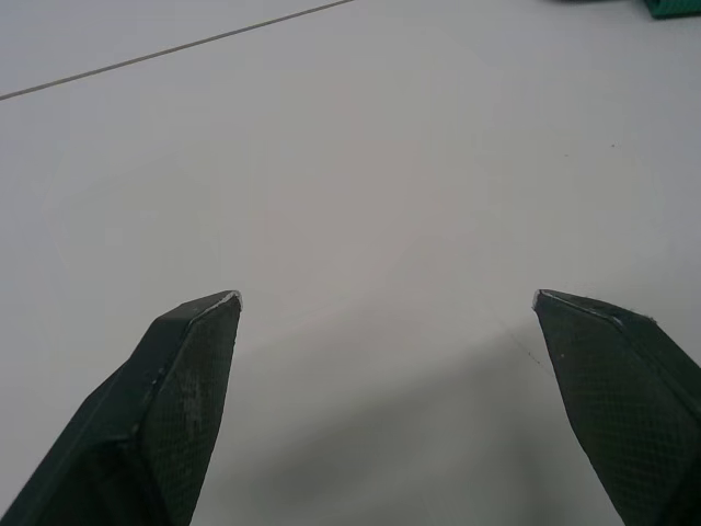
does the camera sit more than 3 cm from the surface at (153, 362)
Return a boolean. true
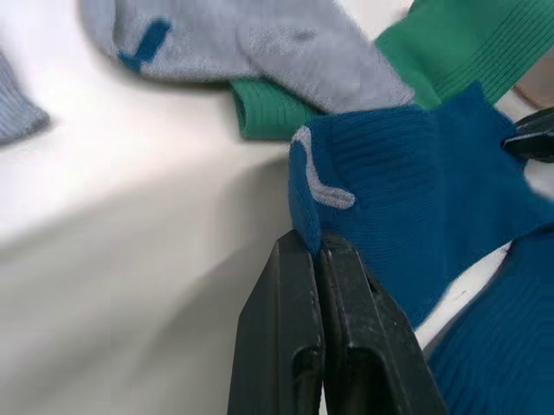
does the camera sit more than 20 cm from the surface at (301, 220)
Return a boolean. false
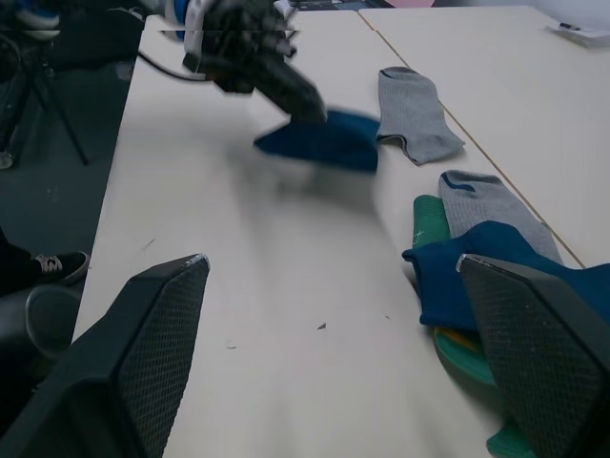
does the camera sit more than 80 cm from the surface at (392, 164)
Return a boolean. false
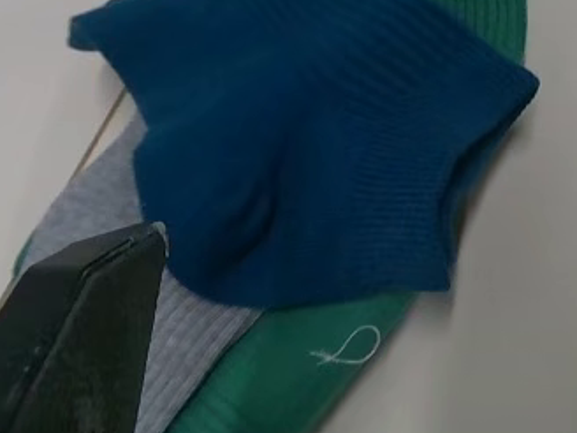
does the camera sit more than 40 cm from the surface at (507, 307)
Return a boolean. false
